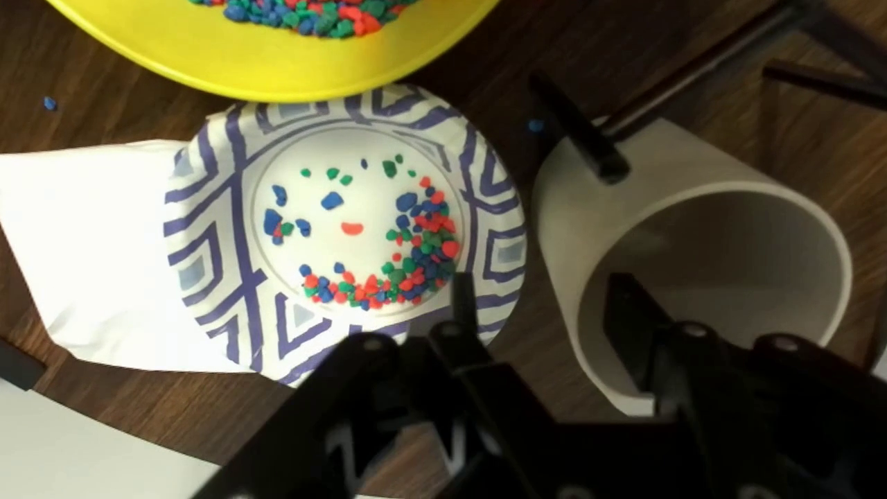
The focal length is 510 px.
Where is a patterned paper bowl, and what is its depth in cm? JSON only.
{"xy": [260, 143], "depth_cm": 20.9}
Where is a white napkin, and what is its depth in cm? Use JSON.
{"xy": [81, 195], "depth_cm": 23.9}
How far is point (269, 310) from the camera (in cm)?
25.2
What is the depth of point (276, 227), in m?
0.25
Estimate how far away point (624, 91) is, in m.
0.22
